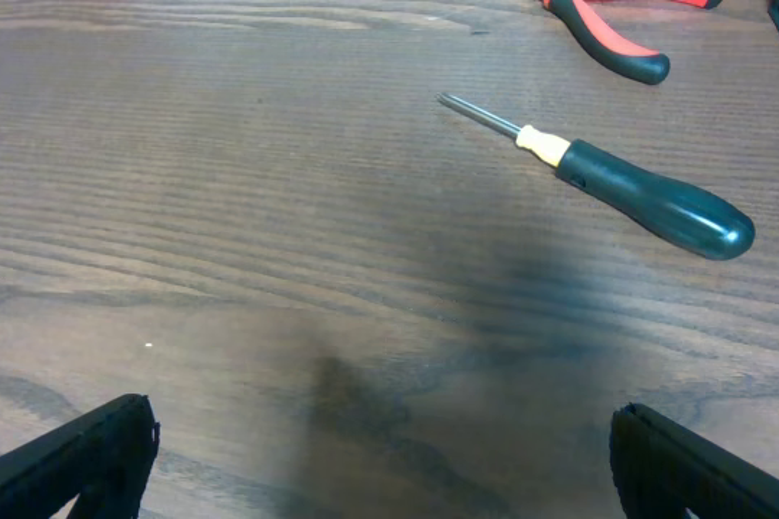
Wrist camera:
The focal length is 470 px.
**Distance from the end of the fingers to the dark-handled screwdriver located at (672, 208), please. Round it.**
Close to 15 cm.

